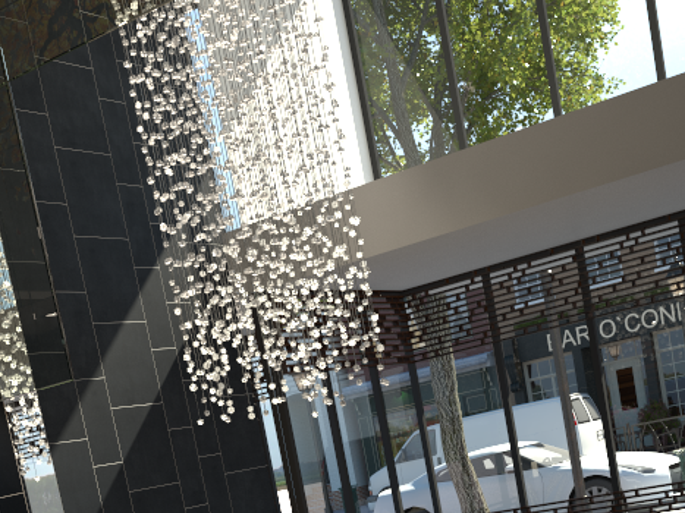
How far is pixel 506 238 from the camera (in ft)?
33.8

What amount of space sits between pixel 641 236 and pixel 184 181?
13.4 ft

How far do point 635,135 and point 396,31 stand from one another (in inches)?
157

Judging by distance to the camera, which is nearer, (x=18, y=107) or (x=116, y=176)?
(x=18, y=107)

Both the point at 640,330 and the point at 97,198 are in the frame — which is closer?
the point at 97,198

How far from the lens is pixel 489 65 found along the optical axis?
39.0 feet

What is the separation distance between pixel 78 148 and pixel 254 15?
1594 mm

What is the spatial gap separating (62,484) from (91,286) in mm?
1405

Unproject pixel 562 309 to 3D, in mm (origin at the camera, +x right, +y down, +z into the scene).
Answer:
(1891, 467, 11421)

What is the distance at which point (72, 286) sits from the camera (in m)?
8.43

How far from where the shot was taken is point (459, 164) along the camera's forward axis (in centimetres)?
941

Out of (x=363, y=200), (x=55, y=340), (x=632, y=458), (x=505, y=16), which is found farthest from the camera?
(x=505, y=16)

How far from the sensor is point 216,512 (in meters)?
9.07

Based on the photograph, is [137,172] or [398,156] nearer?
[137,172]

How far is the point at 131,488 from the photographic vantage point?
836cm

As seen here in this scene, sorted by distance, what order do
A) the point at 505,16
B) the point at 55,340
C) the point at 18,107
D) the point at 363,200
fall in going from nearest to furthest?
the point at 55,340 < the point at 18,107 < the point at 363,200 < the point at 505,16

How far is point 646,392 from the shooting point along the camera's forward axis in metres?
11.0

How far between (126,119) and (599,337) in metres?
4.41

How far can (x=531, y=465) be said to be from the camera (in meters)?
11.5

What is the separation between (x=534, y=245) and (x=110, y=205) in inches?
148

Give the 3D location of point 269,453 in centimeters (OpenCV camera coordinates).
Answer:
(-55, 146, 984)

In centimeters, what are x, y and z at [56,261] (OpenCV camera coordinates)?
(-181, 2, 837)

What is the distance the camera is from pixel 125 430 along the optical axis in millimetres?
8473
